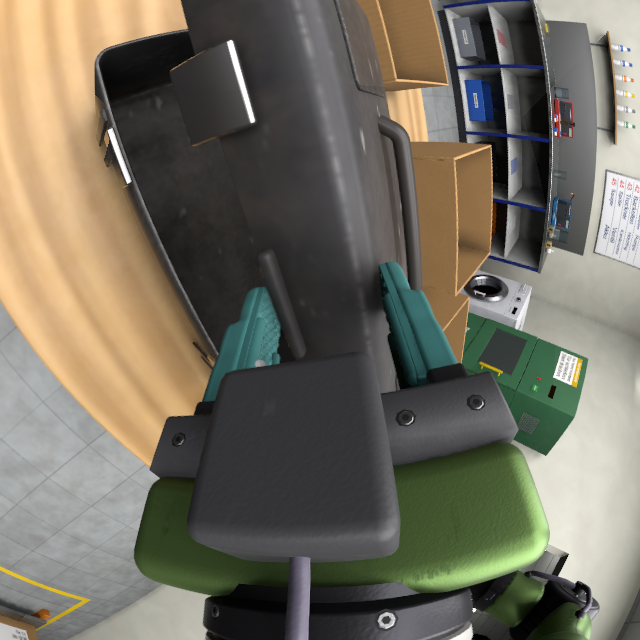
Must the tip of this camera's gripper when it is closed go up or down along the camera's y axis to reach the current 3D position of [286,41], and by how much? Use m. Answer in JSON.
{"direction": "up", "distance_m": 0.091}

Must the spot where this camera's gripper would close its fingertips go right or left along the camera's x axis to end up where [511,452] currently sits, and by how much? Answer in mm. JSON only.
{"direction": "right", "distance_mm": 38}

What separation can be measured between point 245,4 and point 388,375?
0.709ft

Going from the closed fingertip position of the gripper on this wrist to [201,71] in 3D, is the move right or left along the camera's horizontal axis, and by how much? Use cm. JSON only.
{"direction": "left", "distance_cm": 5.0}

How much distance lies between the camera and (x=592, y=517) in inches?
46.57

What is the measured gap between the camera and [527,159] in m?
2.296

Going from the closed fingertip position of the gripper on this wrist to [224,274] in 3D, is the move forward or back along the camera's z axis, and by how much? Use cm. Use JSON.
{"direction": "forward", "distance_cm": 21.4}

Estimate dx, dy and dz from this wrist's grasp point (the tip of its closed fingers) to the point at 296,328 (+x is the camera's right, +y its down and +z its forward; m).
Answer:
(-0.016, 0.017, 0.008)

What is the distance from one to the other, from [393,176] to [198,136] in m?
0.169

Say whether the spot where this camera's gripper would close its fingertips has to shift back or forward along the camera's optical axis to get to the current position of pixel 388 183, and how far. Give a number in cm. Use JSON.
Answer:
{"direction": "forward", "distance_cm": 3.6}

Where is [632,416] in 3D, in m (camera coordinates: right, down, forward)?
(2.870, 0.886, 1.574)

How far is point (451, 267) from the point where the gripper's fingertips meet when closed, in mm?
340

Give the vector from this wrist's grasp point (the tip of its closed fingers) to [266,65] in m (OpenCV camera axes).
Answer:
(-0.024, -0.085, -0.073)

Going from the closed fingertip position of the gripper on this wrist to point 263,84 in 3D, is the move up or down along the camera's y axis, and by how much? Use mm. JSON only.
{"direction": "up", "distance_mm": 79}

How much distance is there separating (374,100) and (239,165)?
11.3cm

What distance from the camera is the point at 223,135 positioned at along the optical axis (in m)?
0.103

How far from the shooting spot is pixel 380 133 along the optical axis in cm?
17.2

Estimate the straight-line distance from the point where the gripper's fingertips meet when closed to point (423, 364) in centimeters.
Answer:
7.8

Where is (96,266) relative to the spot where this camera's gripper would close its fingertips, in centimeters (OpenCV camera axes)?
(-24.4, -4.6, 10.0)

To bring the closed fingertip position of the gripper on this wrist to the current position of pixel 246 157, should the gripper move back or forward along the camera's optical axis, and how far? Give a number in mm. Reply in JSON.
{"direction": "back", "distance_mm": 45}
